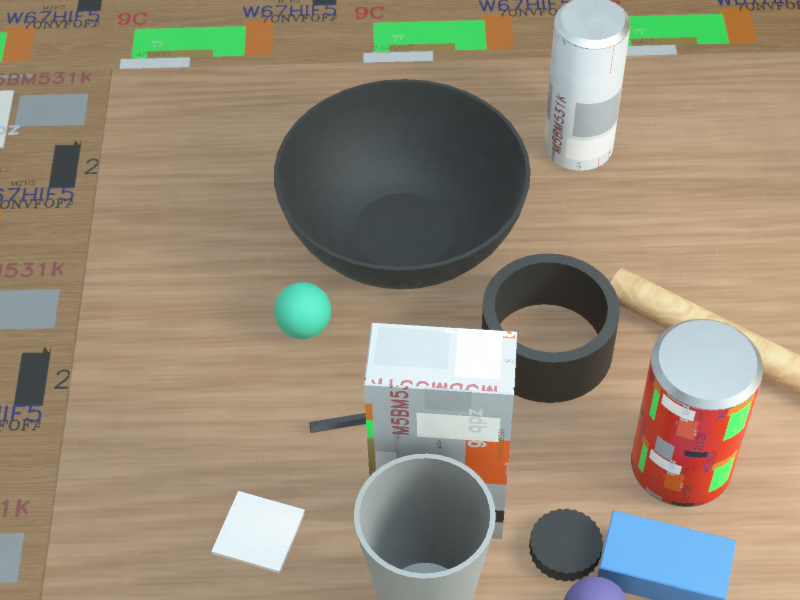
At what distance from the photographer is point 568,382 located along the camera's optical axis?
3.311ft

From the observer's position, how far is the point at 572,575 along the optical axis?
0.939 meters

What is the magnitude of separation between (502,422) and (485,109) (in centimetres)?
32.3

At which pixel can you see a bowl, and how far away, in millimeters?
[402,182], 1142 millimeters

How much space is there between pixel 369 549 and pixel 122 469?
0.234 meters

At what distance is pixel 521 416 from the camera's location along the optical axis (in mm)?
1020

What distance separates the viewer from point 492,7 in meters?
2.262

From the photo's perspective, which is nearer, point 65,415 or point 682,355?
point 682,355

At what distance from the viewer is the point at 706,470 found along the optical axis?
936 millimetres

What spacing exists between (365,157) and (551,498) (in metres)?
0.309

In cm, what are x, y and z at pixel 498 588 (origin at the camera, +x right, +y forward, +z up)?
(6.1, 94.3, -18.0)

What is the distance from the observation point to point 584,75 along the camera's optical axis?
1.070 metres

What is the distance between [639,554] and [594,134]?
337 mm

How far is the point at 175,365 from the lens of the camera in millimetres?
1050

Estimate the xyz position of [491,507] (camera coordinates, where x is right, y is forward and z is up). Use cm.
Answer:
(5.2, 85.3, -11.7)

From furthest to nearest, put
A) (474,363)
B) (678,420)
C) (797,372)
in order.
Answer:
(797,372), (678,420), (474,363)

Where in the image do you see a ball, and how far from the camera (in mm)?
(302, 310), 1032 mm

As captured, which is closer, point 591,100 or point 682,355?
point 682,355

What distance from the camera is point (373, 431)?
875mm
